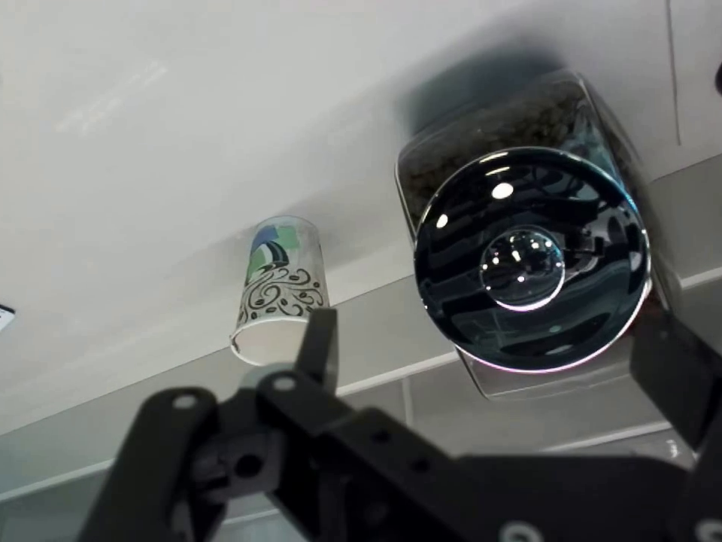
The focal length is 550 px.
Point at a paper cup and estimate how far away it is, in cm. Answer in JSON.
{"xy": [282, 286], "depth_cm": 44.2}
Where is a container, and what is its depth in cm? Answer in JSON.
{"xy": [496, 143], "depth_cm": 33.0}
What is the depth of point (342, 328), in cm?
60.6
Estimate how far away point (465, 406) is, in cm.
50.5
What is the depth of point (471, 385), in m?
0.51
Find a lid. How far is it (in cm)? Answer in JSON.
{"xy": [530, 332], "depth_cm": 30.4}
